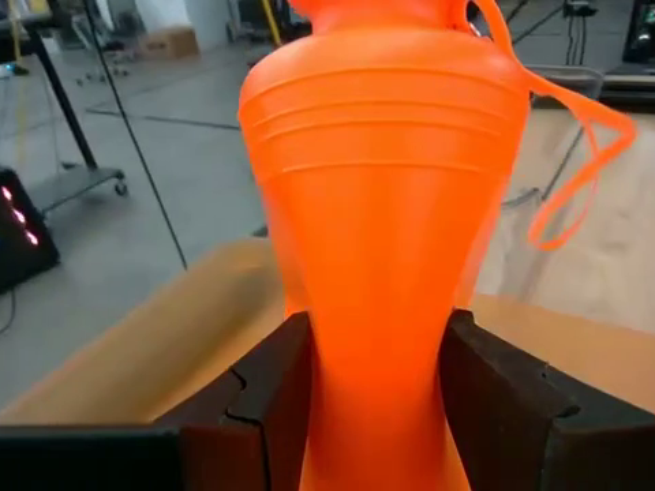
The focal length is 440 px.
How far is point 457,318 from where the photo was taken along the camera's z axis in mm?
96

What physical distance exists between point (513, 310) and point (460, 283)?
0.345ft

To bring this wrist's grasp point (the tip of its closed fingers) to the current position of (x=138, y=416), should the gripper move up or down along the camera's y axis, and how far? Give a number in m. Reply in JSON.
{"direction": "down", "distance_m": 0.067}

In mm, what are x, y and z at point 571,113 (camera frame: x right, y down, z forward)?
(313, -169, 563)

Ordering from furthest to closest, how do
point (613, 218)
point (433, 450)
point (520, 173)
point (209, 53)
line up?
1. point (209, 53)
2. point (520, 173)
3. point (613, 218)
4. point (433, 450)

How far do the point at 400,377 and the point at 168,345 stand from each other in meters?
0.175

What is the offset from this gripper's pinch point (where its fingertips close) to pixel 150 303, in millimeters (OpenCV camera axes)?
(-99, 9, 111)

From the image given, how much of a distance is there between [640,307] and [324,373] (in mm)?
263

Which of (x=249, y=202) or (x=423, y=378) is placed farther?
(x=249, y=202)

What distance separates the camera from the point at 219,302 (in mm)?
263

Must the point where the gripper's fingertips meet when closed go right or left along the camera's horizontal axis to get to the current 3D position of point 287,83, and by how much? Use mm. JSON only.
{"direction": "left", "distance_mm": 19}

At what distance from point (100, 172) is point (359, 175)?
2760mm

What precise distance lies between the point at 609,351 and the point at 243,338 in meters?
0.197

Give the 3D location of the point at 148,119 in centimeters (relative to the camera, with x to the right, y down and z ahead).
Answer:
(-147.0, -103.4, 362.0)

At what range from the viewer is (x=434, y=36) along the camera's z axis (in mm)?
84

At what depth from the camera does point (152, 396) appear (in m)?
0.230

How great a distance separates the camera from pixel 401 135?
0.274 feet

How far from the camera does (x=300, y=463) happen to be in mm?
84

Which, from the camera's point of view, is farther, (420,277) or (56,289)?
(56,289)

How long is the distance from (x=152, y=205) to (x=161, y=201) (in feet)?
0.233

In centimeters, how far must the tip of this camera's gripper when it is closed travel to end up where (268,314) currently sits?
18.8

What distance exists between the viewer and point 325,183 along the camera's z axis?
0.292ft

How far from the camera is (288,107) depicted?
0.089 m

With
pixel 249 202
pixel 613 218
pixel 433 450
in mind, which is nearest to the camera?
pixel 433 450

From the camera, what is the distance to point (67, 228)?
2.365 meters

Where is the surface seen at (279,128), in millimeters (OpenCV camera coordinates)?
(-10, -24, 91)

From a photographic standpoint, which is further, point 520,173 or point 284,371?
point 520,173
